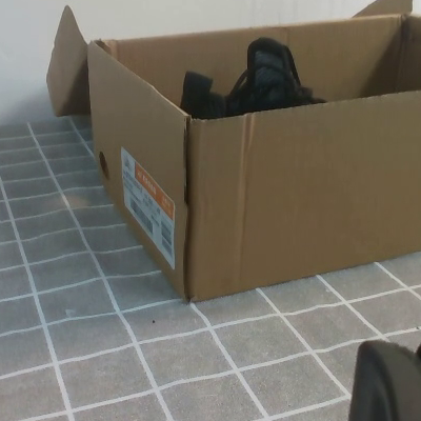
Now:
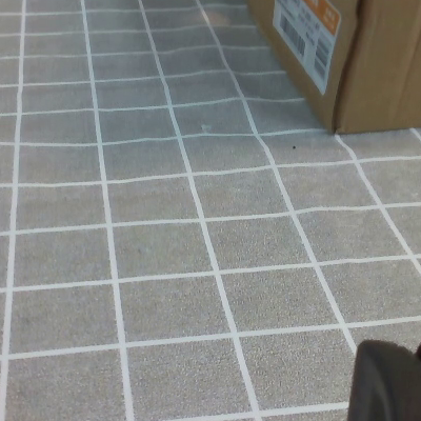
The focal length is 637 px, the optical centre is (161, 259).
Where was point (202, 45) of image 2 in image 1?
[64, 229]
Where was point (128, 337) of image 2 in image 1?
out of view
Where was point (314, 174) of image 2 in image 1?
[173, 346]
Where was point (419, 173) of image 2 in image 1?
[267, 331]
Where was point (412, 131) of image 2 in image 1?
[257, 290]
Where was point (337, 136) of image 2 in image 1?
[192, 304]
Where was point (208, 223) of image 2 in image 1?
[76, 414]
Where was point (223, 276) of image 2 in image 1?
out of view
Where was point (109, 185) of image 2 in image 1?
out of view
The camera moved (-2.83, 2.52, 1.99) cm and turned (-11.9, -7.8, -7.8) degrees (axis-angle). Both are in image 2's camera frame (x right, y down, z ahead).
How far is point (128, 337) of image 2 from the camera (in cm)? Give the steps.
Same point in image 1: out of view, so can't triangulate
Estimated depth ≈ 27.3 cm
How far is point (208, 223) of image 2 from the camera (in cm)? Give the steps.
Same point in image 1: (76, 414)
Lens distortion: small
Without the rotation = (76, 414) rotated by (11.9, 7.8, 7.8) degrees = (154, 271)
Parallax in x = 154 − 208 = -54 px
Pixels from centre = 154 − 161 = -7 px
Depth = (focal length × move right − pixels from centre × move ahead) ÷ parallax = (637 × (-2.83) − (-7) × 1.99) ÷ (-54) = (-1802.71 − (-13.93)) ÷ (-54) = -1788.78 ÷ (-54) = 33.1 cm
